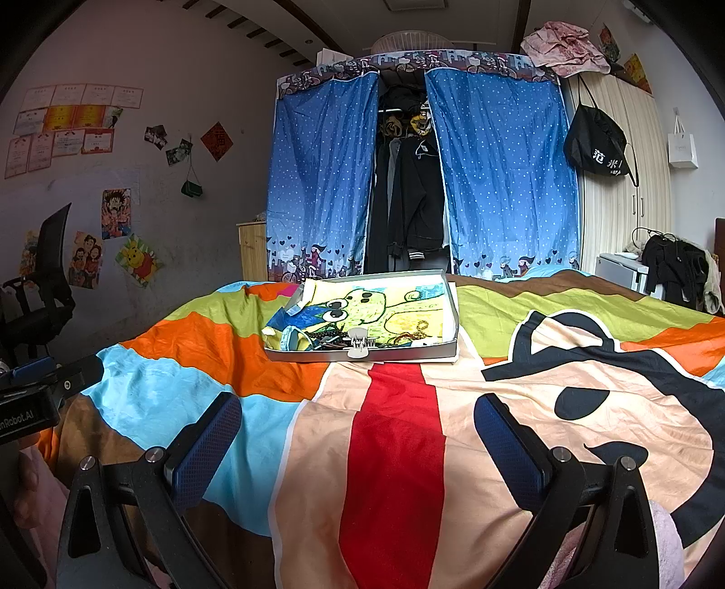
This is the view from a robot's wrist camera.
* **deeper of pixel (x=287, y=114) and pixel (x=417, y=525):** Pixel (x=287, y=114)
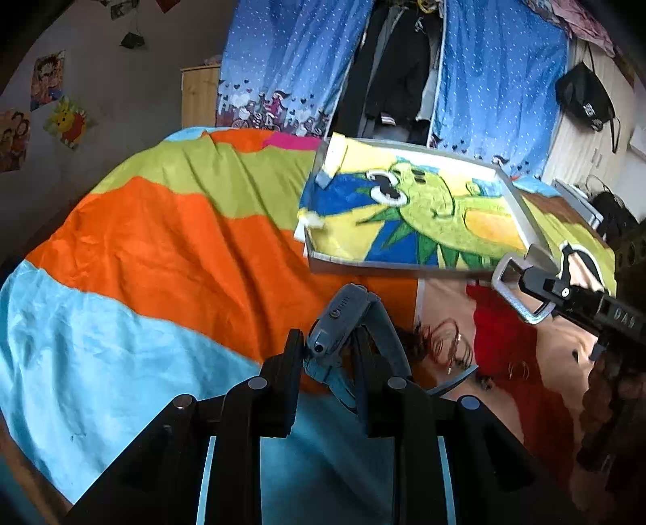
* **deeper of pixel (x=401, y=273) and pixel (x=247, y=122):** Pixel (x=247, y=122)
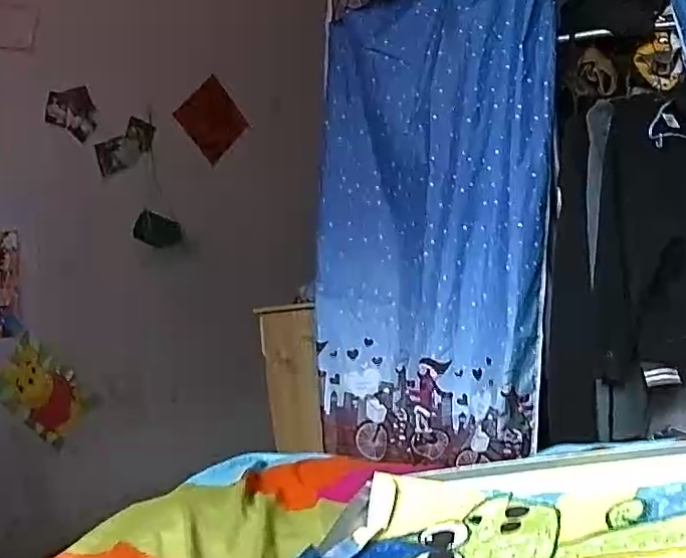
* **deeper of pixel (x=156, y=175) and pixel (x=444, y=217):** Pixel (x=156, y=175)
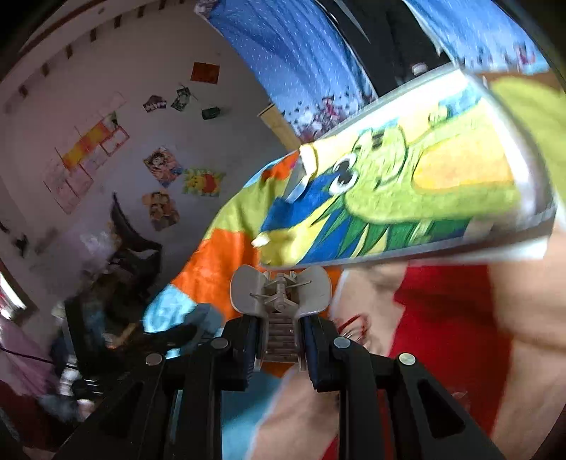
* **deeper of pixel (x=236, y=188) and pixel (x=353, y=197):** Pixel (x=236, y=188)
